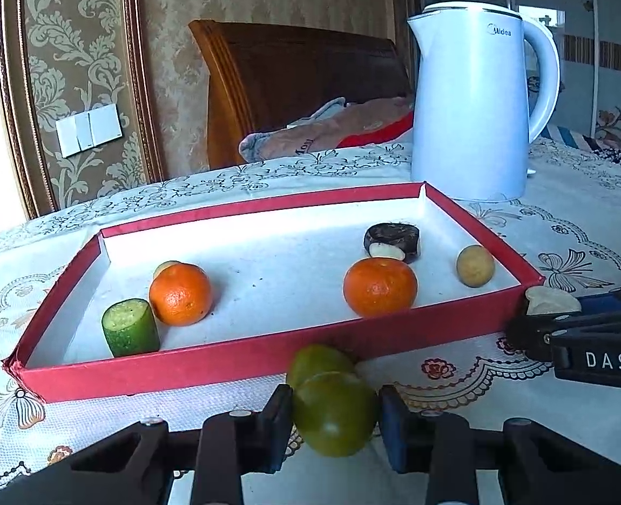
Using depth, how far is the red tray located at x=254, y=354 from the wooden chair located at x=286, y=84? Approximately 137.5 centimeters
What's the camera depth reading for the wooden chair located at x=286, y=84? Approximately 139.7 centimeters
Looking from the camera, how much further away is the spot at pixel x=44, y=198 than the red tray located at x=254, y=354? Approximately 56.1 centimeters
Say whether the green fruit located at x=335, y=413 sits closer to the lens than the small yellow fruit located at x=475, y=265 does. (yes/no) Yes
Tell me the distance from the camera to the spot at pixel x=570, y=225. Approximately 35.7 centimeters
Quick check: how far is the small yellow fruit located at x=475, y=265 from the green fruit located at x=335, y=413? Approximately 17.5 centimeters
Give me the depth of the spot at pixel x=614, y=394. Approximately 16.6 centimeters
